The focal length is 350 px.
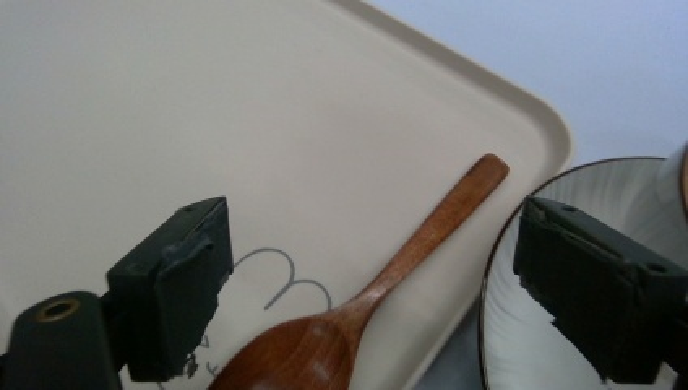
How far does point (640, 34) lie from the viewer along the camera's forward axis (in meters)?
0.255

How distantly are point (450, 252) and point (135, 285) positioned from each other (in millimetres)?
137

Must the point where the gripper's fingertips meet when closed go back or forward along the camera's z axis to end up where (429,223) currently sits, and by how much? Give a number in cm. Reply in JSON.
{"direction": "forward", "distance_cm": 5.4}

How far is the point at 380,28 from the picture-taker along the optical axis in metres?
0.243

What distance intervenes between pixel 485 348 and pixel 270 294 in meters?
0.089

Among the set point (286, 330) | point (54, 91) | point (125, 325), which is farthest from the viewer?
point (54, 91)

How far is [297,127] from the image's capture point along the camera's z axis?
20.2cm

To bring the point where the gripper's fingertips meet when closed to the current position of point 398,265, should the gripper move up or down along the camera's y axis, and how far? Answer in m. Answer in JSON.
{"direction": "down", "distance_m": 0.025}

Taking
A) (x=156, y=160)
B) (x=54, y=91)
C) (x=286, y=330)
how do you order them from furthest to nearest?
(x=54, y=91) → (x=156, y=160) → (x=286, y=330)

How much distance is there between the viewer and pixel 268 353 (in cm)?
13.0

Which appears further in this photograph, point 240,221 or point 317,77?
point 317,77

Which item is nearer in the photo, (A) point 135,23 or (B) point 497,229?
(B) point 497,229

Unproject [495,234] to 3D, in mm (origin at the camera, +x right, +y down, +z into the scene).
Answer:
(75, 20, 172)

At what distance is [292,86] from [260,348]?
15.1cm

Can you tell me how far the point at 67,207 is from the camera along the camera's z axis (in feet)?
0.573

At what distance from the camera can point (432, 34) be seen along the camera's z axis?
24.9 cm

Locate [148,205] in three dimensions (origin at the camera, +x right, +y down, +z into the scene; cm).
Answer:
(-9.8, 0.6, 17.6)

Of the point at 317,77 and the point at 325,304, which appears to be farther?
the point at 317,77

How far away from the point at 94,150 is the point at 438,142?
0.624 ft

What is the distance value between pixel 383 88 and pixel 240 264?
0.134 meters

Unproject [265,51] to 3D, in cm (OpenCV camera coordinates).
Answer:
(-5.2, -9.5, 23.3)

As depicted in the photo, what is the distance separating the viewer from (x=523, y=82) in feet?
0.750

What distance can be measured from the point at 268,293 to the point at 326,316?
0.100 feet

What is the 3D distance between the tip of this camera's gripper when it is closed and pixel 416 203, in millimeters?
73

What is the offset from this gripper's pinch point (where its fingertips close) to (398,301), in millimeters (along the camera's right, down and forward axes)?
(15, 40, 43)

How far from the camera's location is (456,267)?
0.164 meters

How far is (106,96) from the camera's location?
0.691 feet
